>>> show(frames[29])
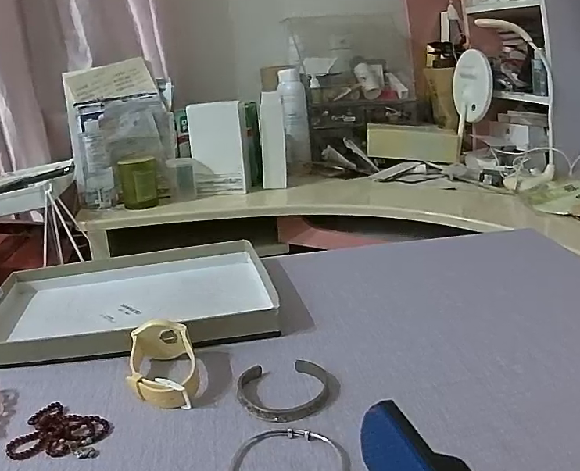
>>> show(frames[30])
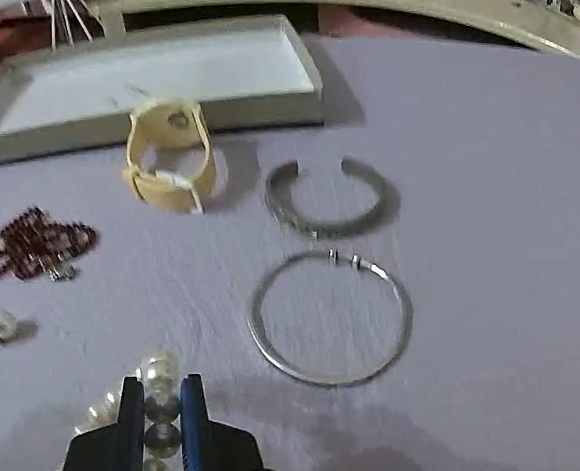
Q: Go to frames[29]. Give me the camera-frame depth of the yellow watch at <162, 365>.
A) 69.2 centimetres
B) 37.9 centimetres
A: B
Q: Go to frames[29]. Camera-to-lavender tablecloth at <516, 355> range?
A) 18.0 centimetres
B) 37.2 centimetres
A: B
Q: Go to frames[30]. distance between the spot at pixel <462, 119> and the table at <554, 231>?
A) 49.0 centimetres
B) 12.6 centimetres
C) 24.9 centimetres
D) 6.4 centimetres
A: B
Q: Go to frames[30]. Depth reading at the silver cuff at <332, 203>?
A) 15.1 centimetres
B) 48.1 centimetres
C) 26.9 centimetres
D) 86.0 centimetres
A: C
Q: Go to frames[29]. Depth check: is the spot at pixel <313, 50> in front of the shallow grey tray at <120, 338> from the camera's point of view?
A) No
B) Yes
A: A
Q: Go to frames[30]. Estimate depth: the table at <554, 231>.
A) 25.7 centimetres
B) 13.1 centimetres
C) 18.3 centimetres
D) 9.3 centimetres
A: A
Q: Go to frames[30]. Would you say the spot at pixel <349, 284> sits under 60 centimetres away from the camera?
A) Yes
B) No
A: A
